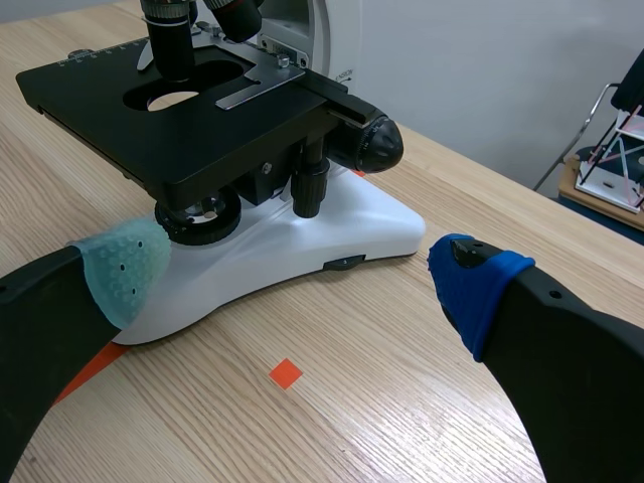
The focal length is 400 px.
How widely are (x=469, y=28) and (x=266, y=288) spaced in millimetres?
1110

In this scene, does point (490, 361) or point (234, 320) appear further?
point (234, 320)

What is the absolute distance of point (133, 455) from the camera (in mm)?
262

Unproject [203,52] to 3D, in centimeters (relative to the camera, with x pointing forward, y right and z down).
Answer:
(26.4, -8.4, -12.6)

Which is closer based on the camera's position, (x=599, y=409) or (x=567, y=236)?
(x=599, y=409)

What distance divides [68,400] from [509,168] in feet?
4.627

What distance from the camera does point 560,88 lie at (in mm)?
1164

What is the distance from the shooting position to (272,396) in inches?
11.75

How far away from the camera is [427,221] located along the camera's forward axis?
454 millimetres

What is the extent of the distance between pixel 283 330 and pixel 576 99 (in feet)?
4.106

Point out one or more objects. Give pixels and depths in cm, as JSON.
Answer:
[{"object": "microscope", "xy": [303, 230], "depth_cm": 33.9}]

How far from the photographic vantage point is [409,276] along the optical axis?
395 mm

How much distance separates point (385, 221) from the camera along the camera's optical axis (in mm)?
374

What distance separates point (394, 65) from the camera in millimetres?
1244

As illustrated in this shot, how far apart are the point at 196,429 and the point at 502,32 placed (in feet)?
4.119

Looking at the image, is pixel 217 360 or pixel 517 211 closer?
pixel 217 360

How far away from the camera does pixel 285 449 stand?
0.901 feet

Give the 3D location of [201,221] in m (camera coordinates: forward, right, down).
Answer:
(0.296, -0.095, -0.013)
